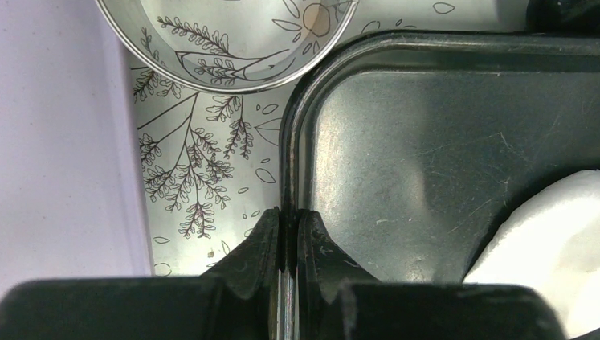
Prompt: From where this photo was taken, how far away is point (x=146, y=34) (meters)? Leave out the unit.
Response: 0.12

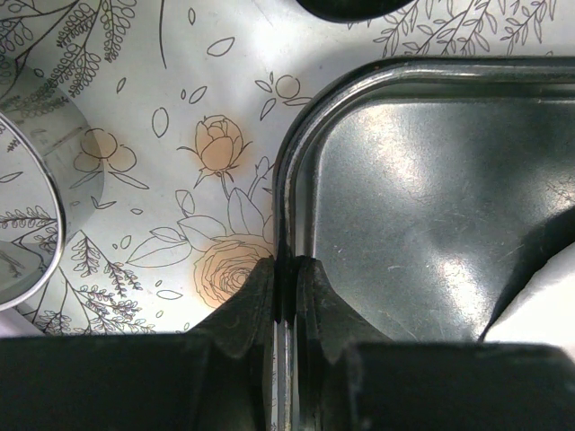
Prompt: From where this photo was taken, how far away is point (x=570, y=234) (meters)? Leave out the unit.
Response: 0.16

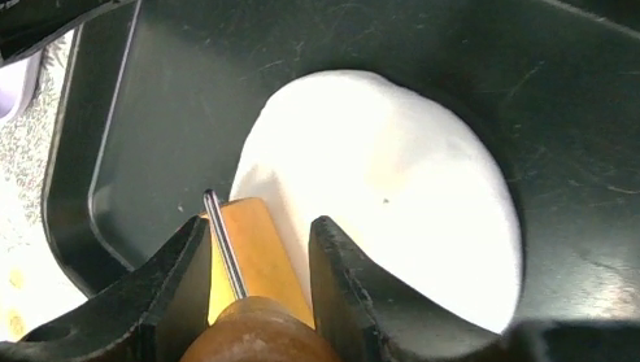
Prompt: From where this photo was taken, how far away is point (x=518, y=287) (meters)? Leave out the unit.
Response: 0.20

